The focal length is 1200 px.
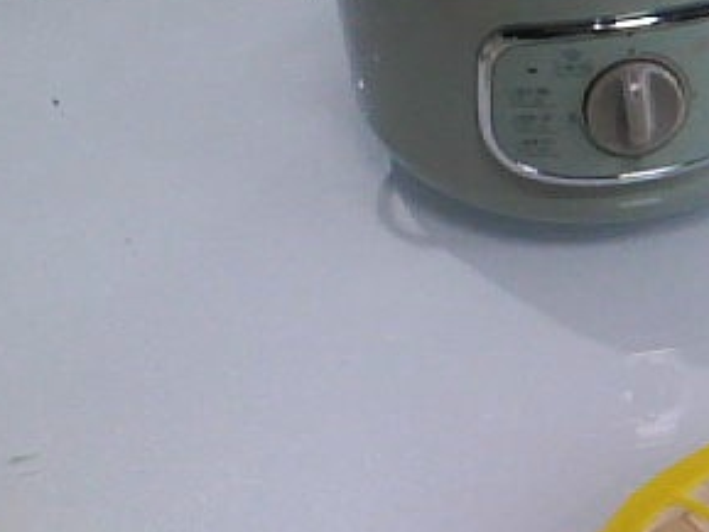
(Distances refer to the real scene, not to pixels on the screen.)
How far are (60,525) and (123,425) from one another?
53mm

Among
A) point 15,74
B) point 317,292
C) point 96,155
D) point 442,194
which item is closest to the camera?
point 317,292

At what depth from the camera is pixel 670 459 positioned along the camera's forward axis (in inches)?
17.82

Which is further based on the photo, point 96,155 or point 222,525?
point 96,155

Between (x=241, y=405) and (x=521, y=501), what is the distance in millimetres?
133

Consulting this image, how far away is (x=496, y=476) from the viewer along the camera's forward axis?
46.4 cm

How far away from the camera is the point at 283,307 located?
22.07 inches

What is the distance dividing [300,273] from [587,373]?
0.498ft

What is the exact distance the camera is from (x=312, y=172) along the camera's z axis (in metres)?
0.632

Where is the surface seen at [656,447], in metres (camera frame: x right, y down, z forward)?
(0.117, 0.071, 0.459)

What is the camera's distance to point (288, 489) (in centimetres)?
48.0

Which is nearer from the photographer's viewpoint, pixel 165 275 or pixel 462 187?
pixel 462 187

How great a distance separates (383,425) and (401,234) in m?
0.120

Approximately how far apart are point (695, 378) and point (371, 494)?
14.0 cm

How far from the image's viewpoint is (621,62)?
1.530ft

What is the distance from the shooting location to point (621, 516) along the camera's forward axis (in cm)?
41.5

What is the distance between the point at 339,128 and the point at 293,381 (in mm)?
180

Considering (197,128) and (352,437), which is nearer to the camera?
(352,437)

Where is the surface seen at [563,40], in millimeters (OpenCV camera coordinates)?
(80, -87, 466)

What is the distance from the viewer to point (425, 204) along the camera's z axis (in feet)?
1.954

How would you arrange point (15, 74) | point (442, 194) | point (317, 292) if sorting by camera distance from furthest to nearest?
1. point (15, 74)
2. point (442, 194)
3. point (317, 292)

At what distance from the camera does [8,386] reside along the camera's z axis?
0.555m

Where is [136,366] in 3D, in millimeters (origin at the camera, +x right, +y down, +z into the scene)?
(-96, 45, 550)
